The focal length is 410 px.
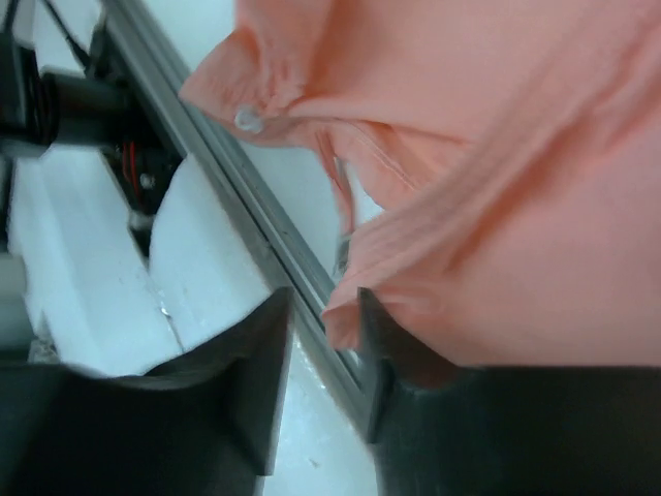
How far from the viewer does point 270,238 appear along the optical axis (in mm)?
264

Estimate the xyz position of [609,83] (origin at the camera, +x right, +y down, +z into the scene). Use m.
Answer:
(0.088, -0.053, 0.131)

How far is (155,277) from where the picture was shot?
376mm

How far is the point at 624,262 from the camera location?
137 millimetres

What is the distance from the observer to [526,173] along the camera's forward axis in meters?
0.15

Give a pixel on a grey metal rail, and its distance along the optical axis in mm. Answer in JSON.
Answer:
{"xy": [242, 212], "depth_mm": 282}

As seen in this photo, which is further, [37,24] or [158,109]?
[37,24]

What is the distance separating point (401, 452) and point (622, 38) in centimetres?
14.2

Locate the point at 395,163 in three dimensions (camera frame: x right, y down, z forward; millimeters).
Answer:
(26, -38, 188)

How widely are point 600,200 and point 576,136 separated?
24 mm

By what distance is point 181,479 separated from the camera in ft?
0.18

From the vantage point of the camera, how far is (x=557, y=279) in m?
0.15

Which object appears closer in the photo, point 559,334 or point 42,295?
point 559,334

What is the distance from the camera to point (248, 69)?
0.22m

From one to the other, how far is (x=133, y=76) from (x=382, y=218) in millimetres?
295

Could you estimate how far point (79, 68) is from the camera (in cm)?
43.0

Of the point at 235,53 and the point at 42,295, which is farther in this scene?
the point at 42,295
